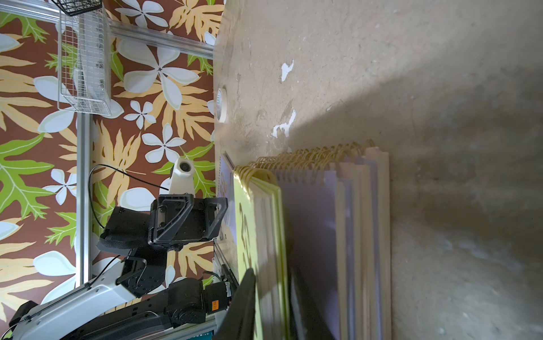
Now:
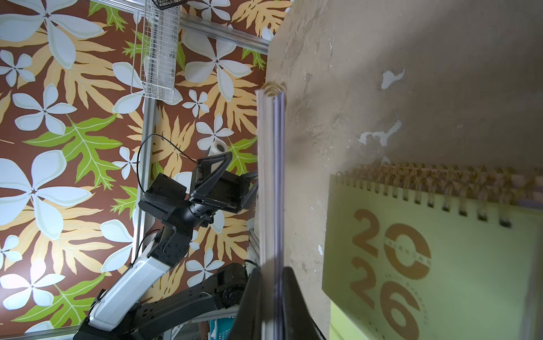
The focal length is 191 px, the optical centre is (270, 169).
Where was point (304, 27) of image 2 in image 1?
[233, 29]
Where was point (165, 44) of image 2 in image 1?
[89, 54]
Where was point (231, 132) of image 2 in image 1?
[183, 141]
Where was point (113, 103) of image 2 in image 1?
[38, 122]
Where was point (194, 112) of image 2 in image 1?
[138, 124]
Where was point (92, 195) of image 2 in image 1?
[19, 227]
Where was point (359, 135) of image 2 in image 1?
[272, 129]
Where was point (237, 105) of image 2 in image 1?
[187, 113]
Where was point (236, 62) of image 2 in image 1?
[182, 69]
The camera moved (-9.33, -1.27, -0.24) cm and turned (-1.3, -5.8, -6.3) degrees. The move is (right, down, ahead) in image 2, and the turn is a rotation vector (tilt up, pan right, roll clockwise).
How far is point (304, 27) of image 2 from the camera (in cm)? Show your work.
Same point in image 1: (233, 29)
Lens distortion: small, but non-square pixels can throw off triangulation
Depth ≈ 47.2 cm
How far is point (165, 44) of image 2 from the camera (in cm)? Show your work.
Same point in image 1: (89, 54)
Lens distortion: small, but non-square pixels can throw off triangulation
Depth ≈ 55.3 cm
